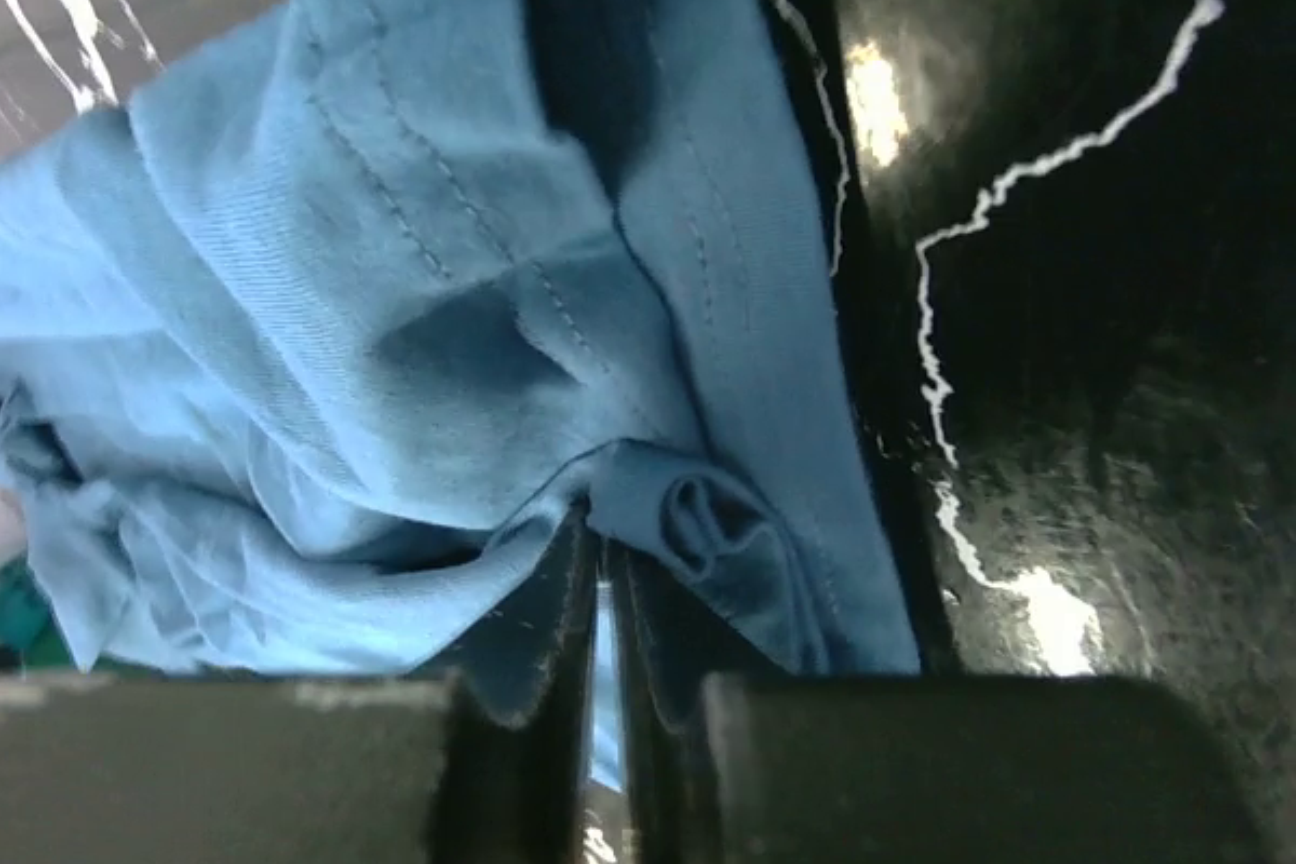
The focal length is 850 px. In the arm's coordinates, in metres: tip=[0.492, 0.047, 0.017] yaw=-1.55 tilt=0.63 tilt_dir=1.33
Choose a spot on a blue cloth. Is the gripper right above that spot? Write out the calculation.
Blue cloth: at (448, 255)
Going straight down, the gripper lands at: (623, 503)
Gap right in the picture ≈ -0.004 m
Gap up in the picture ≈ 0.064 m
Picture right, in the arm's axes = (cos(yaw), sin(yaw)) = (cos(-1.55), sin(-1.55)) = (0.021, -1.000)
Picture up, in the arm's axes = (-sin(yaw), cos(yaw)) = (1.000, 0.021)
Move = gap right × picture right + gap up × picture up = -0.004 × (0.021, -1.000) + 0.064 × (1.000, 0.021) = (0.064, 0.005) m
Goal = tip + move = (0.492, 0.047) + (0.064, 0.005) = (0.556, 0.052) m
Length of the move = √(0.064² + 0.005²) = 0.064 m
Lined up (within 0.02 m)? 0.064 ≥ 0.02, so no
